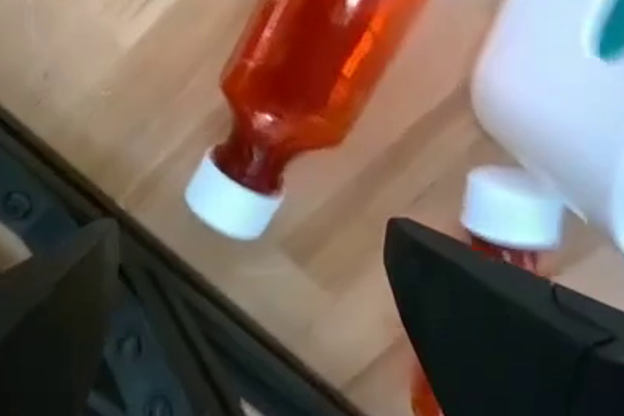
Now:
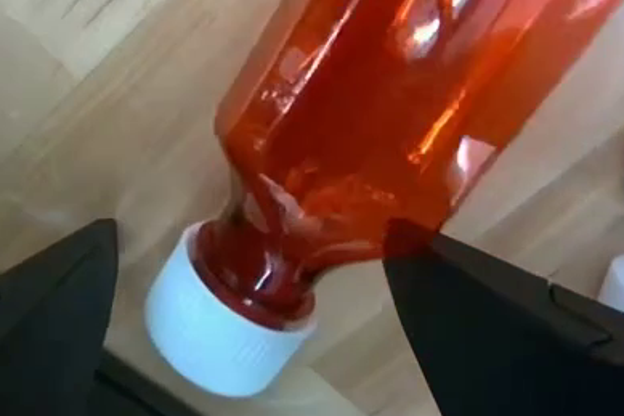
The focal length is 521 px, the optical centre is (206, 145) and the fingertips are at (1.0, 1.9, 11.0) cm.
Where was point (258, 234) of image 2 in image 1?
[247, 140]
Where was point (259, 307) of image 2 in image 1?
[251, 182]
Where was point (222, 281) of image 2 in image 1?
[230, 171]
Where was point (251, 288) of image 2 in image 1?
[245, 172]
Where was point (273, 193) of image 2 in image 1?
[252, 114]
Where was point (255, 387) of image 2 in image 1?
[253, 233]
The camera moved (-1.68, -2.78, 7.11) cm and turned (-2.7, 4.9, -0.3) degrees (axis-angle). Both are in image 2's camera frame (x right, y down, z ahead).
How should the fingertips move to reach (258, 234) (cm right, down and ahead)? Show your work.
Same point in image 1: (247, 140)
Lens distortion: small
Without the rotation = (247, 140) rotated by (2.7, -4.9, 0.3) degrees = (202, 116)
Shift in y = 116 - 234 = -118 px
Pixels from centre = 116 - 145 = -29 px
Depth = (focal length * move down - pixels from centre * move ahead) / shift = (521 * (-2.78) - (-29) * 7.11) / (-118) = (-1448.38 - (-206.19)) / (-118) = -1242.19 / (-118) = 10.5 cm
Right of the camera = (x - centre x) * depth / focal length = (258 - 206) * 10.5 / 521 = 1.0 cm
Down from the camera = (y - centre y) * depth / focal length = (234 - 145) * 10.5 / 521 = 1.8 cm
Offset = (right, down, depth) - fingertips = (1.0, 1.8, 10.5) - (1.0, 1.9, 11.0) = (0.0, -0.1, -0.5) cm
If I closed now, would that point be between the fingertips? yes
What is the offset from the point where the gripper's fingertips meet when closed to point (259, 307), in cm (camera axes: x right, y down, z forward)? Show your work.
Same point in image 1: (251, 182)
Lens distortion: small
Without the rotation = (251, 182) rotated by (2.7, -4.9, 0.3) degrees = (206, 157)
Shift in y = 157 - 307 = -150 px
Pixels from centre = 157 - 145 = 12 px
Depth = (focal length * move down - pixels from centre * move ahead) / shift = (521 * (-2.78) - 12 * 7.11) / (-150) = (-1448.38 - 85.32) / (-150) = -1533.7 / (-150) = 10.2 cm
Right of the camera = (x - centre x) * depth / focal length = (259 - 206) * 10.2 / 521 = 1.0 cm
Down from the camera = (y - centre y) * depth / focal length = (307 - 145) * 10.2 / 521 = 3.2 cm
Offset = (right, down, depth) - fingertips = (1.0, 3.2, 10.2) - (1.0, 1.9, 11.0) = (0.0, 1.3, -0.8) cm
If I closed now, would that point be between the fingertips? yes
